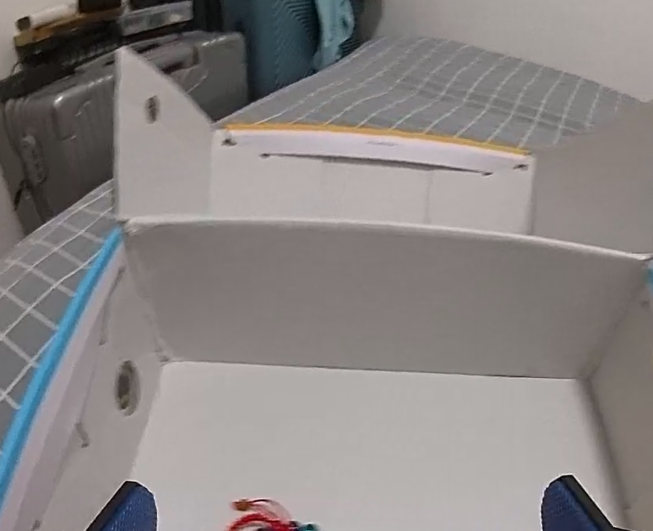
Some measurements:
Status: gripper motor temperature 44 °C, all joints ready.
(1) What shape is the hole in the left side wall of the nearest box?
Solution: It is round.
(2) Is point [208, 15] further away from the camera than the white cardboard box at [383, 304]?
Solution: Yes.
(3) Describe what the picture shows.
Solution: A gripper is held over an open white box with a small colourful item inside, set on a bed with luggage behind it.
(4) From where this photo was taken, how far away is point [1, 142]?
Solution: Depth: 0.687 m.
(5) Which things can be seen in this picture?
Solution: There are white boxes, a grey checked bedspread, suitcases, a small red corded item and two blue gripper tips.
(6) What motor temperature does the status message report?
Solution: The gripper motor temperature is 44 °C.
